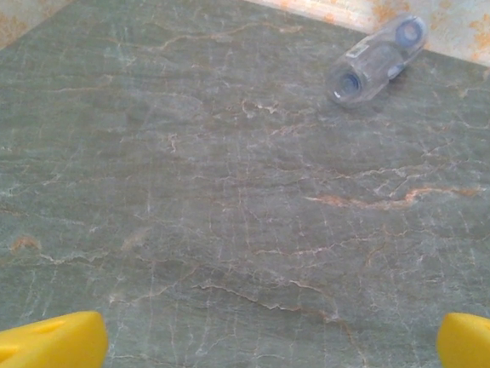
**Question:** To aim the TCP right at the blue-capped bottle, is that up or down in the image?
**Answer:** Up

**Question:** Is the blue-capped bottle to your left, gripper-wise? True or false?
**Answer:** False

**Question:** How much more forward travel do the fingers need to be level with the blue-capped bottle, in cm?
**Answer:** Around 30.7 centimetres

